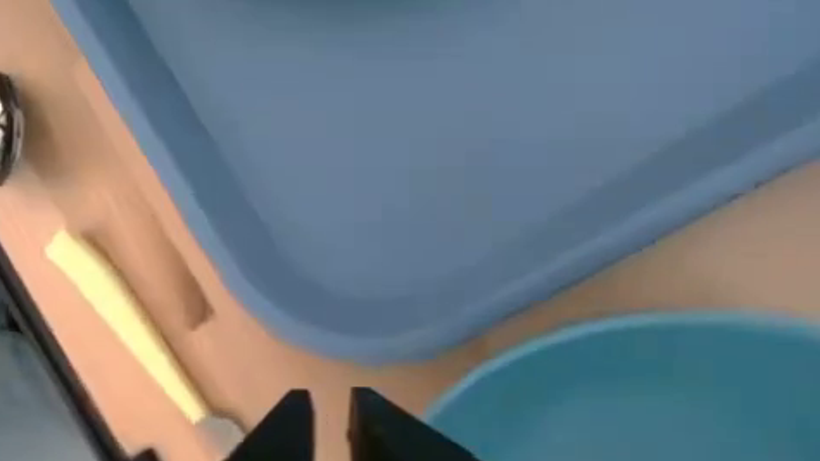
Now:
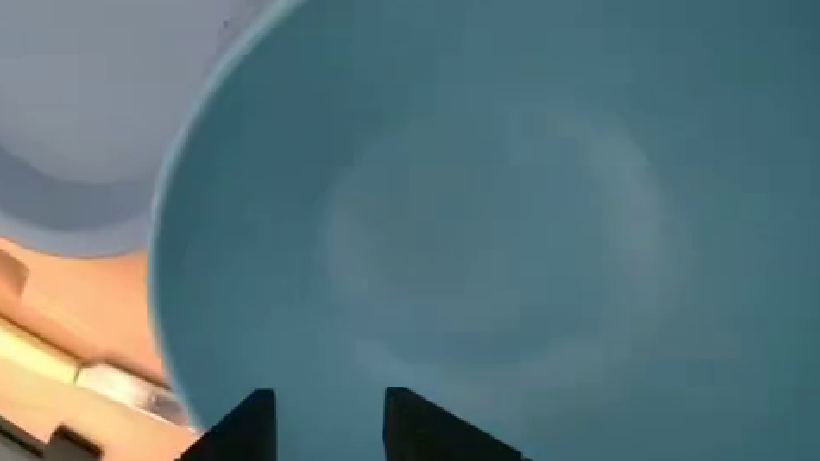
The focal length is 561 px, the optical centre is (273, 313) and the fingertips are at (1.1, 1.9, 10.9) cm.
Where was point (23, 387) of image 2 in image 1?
[143, 404]
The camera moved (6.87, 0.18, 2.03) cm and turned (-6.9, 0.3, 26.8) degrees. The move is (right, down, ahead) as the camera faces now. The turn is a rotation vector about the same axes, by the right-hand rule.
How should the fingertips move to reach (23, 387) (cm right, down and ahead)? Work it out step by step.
Same point in image 1: (143, 404)
Lens distortion: small
Without the rotation = (143, 404) rotated by (6.9, -0.3, -26.8) degrees = (181, 387)
Disparity in x = 181 - 23 = 158 px
Pixels from centre = 181 - 273 = -92 px
Depth = (focal length × move right - pixels from centre × move ahead) / disparity = (561 × 6.87 - (-92) × 2.03) / 158 = (3854.07 - (-186.76)) / 158 = 4040.83 / 158 = 25.6 cm
Right of the camera = (x - centre x) × depth / focal length = (23 - 273) × 25.6 / 561 = -11.4 cm
Down from the camera = (y - centre y) × depth / focal length = (387 - 313) × 25.6 / 561 = 3.4 cm
From the fingertips = (right, down, depth) - fingertips = (-11.4, 3.4, 25.6) - (1.1, 1.9, 10.9) = (-12.5, 1.5, 14.7) cm
Would closing now pinch that exact spot? no
